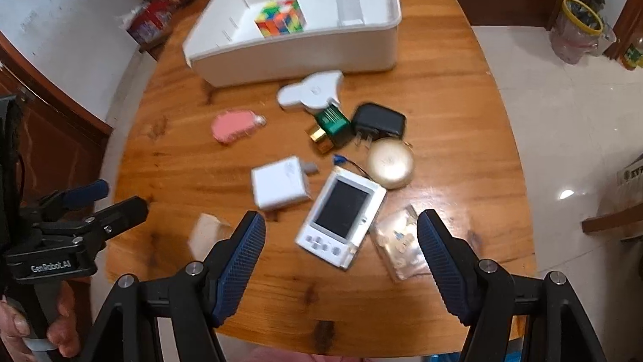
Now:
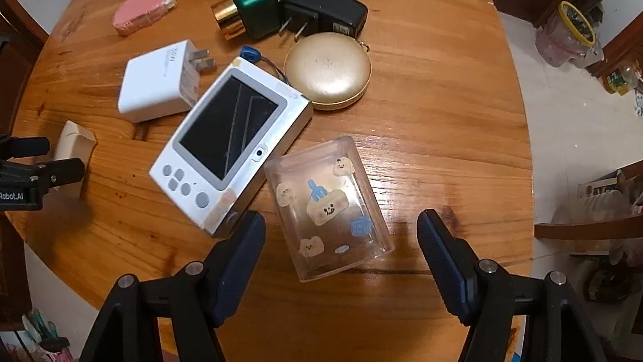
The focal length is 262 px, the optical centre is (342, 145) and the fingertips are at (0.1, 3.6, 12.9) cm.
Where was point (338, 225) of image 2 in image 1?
[412, 250]
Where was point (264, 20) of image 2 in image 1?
[343, 136]
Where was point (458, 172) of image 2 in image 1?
[477, 209]
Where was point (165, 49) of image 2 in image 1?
[282, 164]
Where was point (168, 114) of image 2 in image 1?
[293, 204]
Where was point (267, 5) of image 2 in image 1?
[345, 128]
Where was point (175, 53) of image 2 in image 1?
[292, 167]
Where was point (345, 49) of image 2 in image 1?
[398, 150]
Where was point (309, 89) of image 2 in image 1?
[383, 180]
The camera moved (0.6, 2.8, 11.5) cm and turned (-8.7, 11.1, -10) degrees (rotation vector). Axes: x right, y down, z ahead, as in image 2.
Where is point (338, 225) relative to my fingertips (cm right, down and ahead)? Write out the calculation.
Same point in image 1: (412, 250)
Lens distortion: too large to triangulate
Depth ≈ 11.0 cm
Right of the camera ≈ -0.1 cm
Down from the camera ≈ 3.5 cm
From the fingertips = (right, down, depth) - fingertips = (-0.1, 3.5, 11.0) - (0.1, 3.6, 12.9) = (-0.2, -0.1, -1.9) cm
If I closed now, would that point be between the fingertips? yes
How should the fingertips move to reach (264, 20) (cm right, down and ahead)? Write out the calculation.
Same point in image 1: (343, 136)
Lens distortion: too large to triangulate
Depth ≈ 15.5 cm
Right of the camera ≈ -5.2 cm
Down from the camera ≈ -8.4 cm
From the fingertips = (right, down, depth) - fingertips = (-5.2, -8.4, 15.5) - (0.1, 3.6, 12.9) = (-5.3, -12.0, 2.6) cm
If I closed now, would that point be between the fingertips? no
